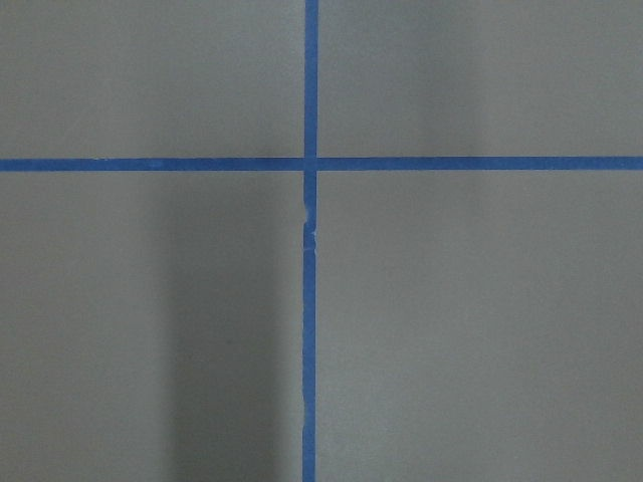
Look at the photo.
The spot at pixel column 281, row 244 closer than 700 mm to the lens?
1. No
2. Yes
2. Yes
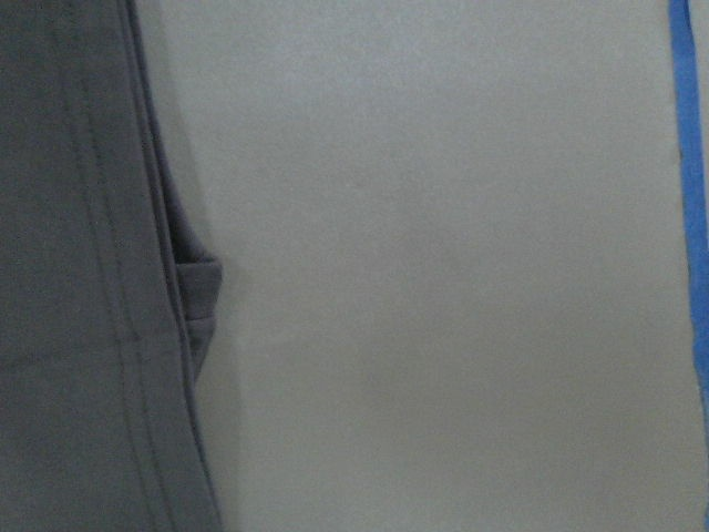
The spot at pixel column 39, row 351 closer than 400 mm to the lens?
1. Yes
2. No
1. Yes
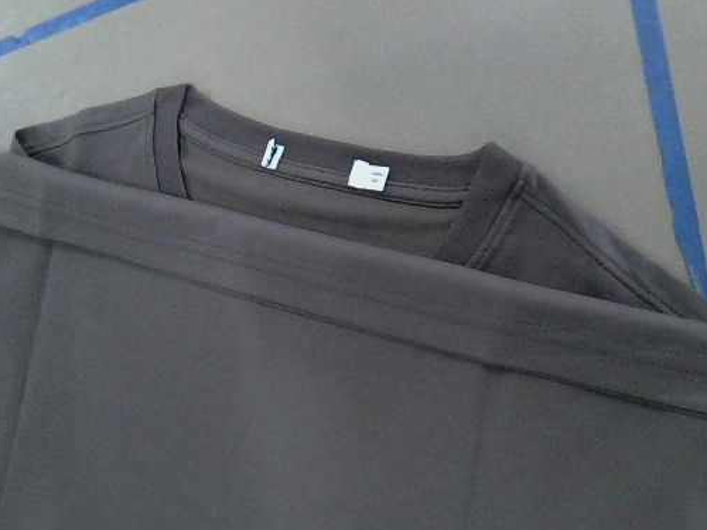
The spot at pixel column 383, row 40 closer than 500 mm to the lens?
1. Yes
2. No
1. Yes
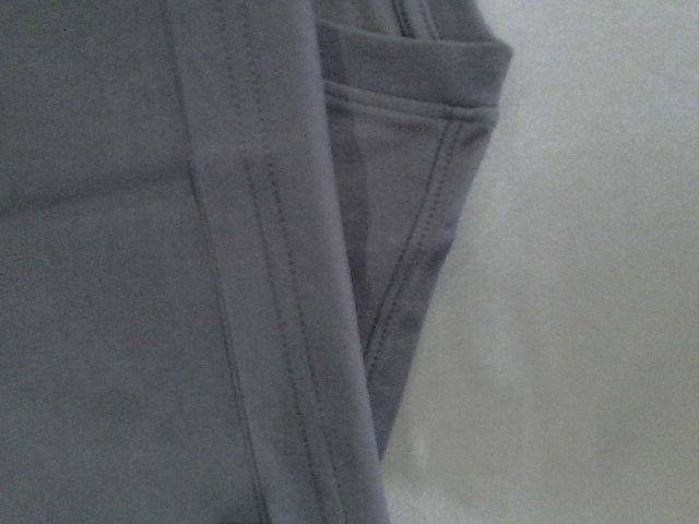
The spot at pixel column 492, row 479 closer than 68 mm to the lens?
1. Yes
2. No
2. No
